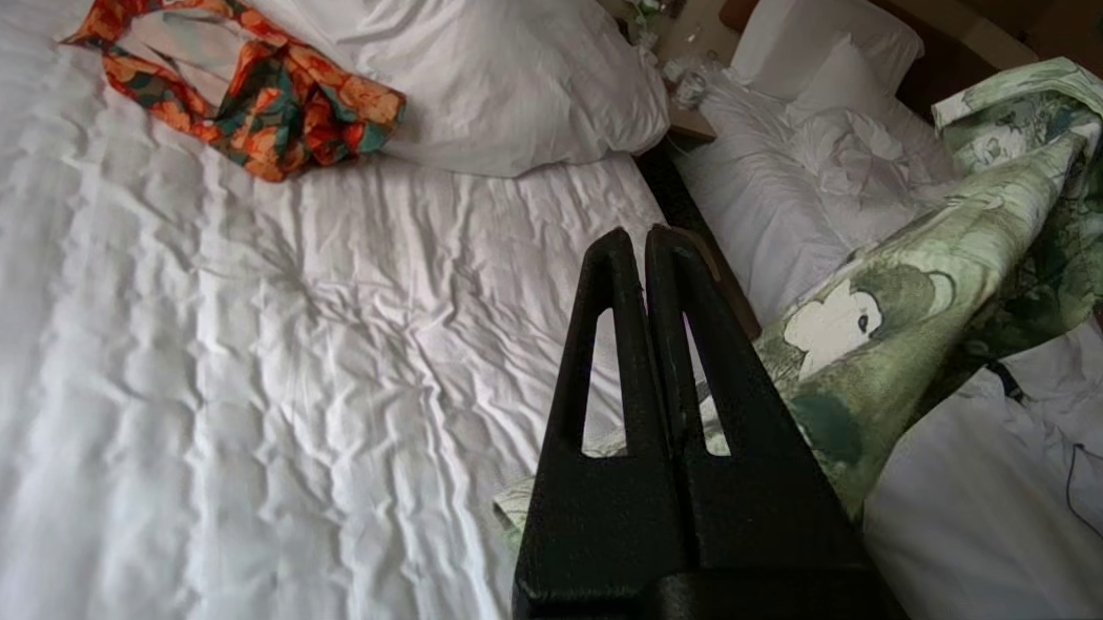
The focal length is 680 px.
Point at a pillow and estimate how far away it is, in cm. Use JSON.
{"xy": [809, 11], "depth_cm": 222.1}
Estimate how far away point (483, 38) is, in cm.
108.6
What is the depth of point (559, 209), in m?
1.22
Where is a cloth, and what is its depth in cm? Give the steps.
Location: (229, 79)
Endpoints: (196, 137), (269, 21)
Apparent size = √((269 − 196)² + (137 − 21)²) = 137 px
True size ≈ 19.8 cm
Depth = focal length × true size / apparent size = 680 × 19.8 / 137 = 98.3 cm
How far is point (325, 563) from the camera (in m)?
0.61
